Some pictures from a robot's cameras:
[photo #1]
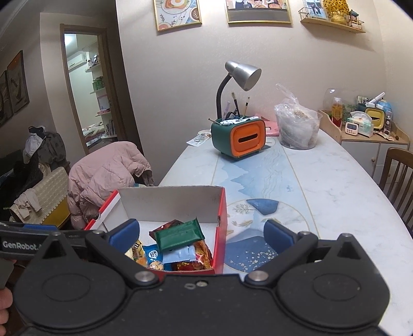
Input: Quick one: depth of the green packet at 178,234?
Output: approximately 32.4 cm
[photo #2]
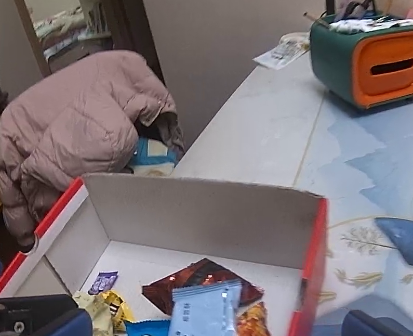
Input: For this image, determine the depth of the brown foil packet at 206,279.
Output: approximately 33.3 cm
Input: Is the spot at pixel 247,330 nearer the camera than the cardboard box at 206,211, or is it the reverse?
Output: the spot at pixel 247,330
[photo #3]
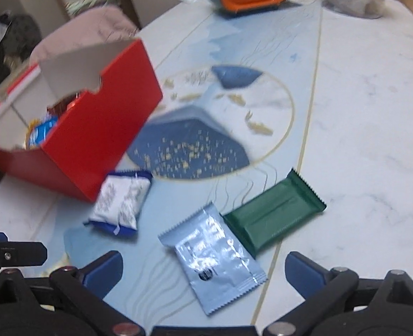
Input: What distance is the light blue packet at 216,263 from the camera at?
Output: approximately 20.7 cm
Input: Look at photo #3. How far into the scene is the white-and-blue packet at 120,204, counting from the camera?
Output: approximately 26.2 cm
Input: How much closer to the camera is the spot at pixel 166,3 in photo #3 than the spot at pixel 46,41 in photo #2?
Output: 201.2 cm
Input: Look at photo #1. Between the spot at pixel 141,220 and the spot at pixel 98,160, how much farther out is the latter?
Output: approximately 51.2 cm
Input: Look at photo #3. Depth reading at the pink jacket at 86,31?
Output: approximately 94.8 cm
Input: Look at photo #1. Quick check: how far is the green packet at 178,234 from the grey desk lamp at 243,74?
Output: approximately 75.5 cm
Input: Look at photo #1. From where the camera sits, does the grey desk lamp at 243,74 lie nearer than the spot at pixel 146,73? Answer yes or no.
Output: yes
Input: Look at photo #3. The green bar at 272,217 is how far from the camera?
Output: approximately 22.2 cm
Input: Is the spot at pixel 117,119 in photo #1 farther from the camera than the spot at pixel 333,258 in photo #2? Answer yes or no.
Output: yes
